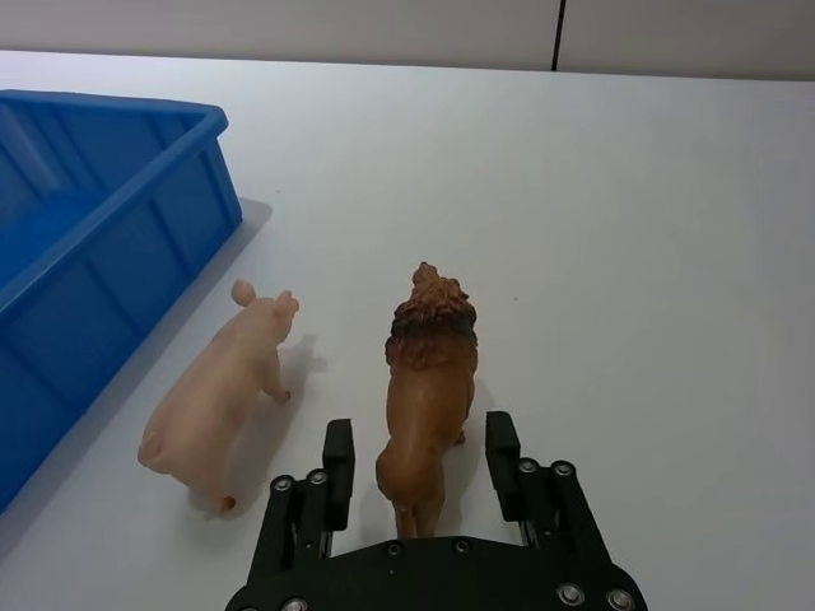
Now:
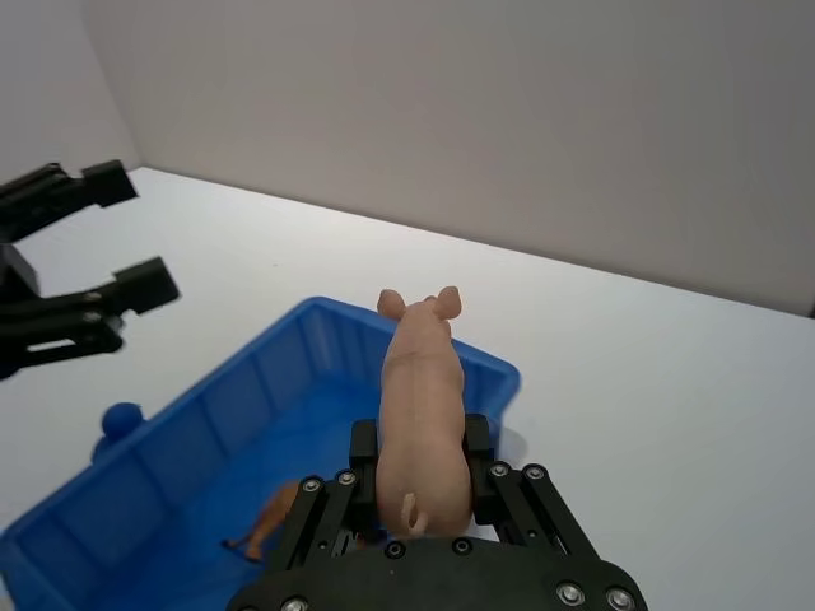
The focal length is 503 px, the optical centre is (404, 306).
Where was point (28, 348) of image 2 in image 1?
out of view
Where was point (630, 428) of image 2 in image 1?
[376, 177]
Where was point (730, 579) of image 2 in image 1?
[450, 265]
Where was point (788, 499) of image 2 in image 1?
[509, 199]
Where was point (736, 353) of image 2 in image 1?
[481, 104]
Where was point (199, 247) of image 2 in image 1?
out of view
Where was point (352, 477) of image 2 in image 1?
on the gripper
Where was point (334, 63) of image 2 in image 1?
out of view
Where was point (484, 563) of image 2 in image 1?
on the gripper
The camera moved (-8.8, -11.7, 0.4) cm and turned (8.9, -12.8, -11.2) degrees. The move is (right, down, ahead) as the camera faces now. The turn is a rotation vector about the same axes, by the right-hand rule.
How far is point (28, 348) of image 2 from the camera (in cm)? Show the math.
Same point in image 1: out of view, so can't triangulate
Depth by eye: about 17.8 cm
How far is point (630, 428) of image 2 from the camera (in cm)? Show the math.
Same point in image 1: (376, 177)
Lens distortion: small
With the camera's turn undone = (376, 177) rotated by (-8.9, 12.8, 11.2) degrees = (506, 264)
Parallax in y = 264 - 428 = -164 px
Pixels from centre = 264 - 306 = -42 px
Depth = (focal length * move down - pixels from centre * move ahead) / parallax = (503 * (-11.7) - (-42) * 0.4) / (-164) = (-5885.1 - (-16.8)) / (-164) = -5868.3 / (-164) = 35.8 cm
